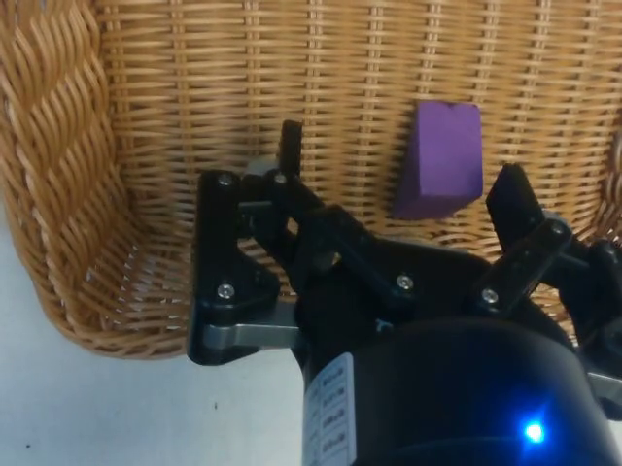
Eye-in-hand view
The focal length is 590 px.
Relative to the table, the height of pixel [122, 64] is 21 mm.
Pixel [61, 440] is 0 mm above the table.
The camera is 271 mm above the table.
